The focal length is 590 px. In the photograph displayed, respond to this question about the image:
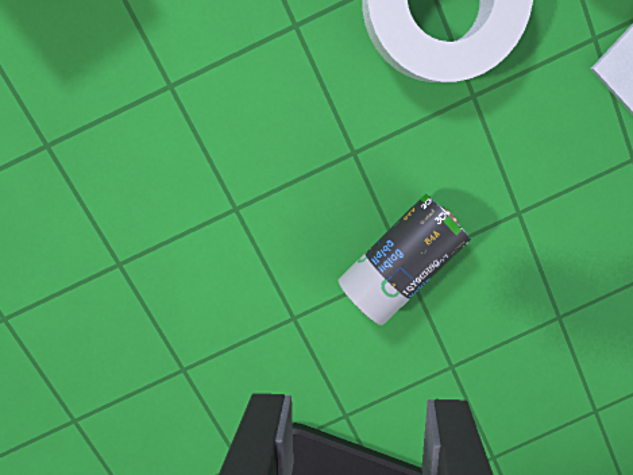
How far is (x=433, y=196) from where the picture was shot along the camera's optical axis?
9.68 inches

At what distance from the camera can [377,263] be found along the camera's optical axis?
22.9 centimetres

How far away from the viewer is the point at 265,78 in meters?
0.23

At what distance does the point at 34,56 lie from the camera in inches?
9.04

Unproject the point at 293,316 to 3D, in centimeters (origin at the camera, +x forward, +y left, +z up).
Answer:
(25.7, 1.0, -3.4)

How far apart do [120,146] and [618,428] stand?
0.26m

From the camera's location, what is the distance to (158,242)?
247mm

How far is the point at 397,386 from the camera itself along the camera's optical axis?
266 mm

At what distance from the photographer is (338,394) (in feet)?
0.87

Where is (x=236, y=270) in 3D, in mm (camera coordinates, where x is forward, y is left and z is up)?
(251, 33, -14)

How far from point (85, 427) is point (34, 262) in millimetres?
76

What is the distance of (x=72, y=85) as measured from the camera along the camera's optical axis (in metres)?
0.23

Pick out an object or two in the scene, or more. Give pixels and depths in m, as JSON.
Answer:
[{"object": "battery", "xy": [404, 259], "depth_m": 0.225}]
